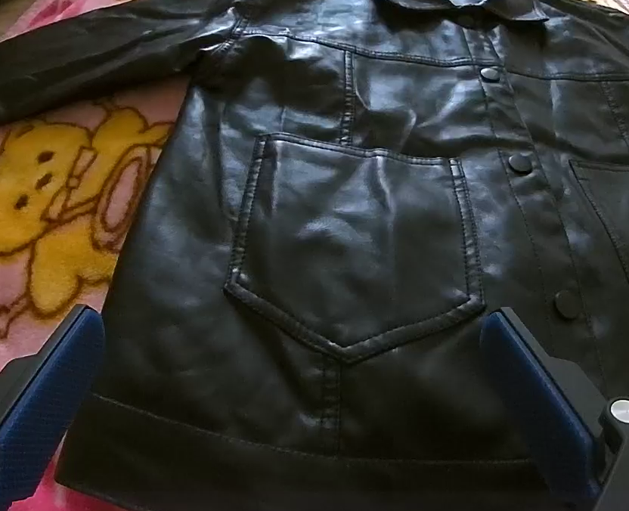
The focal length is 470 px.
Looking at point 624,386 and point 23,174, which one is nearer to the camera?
point 624,386

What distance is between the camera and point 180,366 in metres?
0.20

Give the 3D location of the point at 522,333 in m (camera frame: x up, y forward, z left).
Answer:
(-0.019, 0.100, -0.048)

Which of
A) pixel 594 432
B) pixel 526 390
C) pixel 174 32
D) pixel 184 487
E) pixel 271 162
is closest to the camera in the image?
pixel 594 432

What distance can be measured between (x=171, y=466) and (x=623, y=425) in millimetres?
164

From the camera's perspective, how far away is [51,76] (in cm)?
32.7

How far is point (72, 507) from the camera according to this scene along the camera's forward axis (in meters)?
0.17

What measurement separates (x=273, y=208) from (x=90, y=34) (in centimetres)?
27.7

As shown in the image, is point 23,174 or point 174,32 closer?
point 23,174

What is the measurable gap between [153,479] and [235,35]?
32.5 cm

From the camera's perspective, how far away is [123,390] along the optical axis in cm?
18.7

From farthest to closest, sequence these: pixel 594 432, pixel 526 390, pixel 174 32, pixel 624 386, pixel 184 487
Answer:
1. pixel 174 32
2. pixel 624 386
3. pixel 184 487
4. pixel 526 390
5. pixel 594 432

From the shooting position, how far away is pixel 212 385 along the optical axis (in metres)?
0.20

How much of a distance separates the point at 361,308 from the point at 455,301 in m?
0.05

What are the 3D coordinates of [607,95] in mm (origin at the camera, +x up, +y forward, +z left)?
(132, 340, -267)

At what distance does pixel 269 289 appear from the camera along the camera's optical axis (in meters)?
0.23

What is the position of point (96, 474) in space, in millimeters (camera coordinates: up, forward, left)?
(-96, 165, 89)

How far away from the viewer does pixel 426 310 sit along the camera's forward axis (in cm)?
22.1

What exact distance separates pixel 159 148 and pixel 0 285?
143mm

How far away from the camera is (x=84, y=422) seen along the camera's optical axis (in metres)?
0.17

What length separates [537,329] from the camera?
0.21 m

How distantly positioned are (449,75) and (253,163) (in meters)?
0.18

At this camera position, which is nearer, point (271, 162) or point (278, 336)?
point (278, 336)
